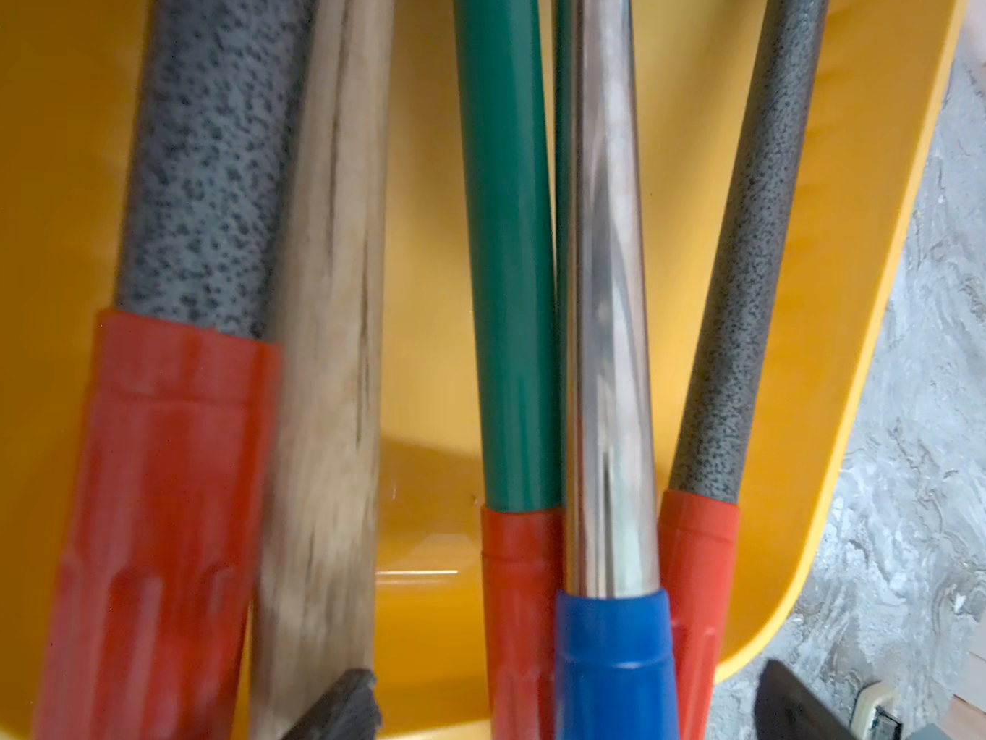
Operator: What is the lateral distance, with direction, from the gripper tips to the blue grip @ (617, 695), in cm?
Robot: right: 1.1
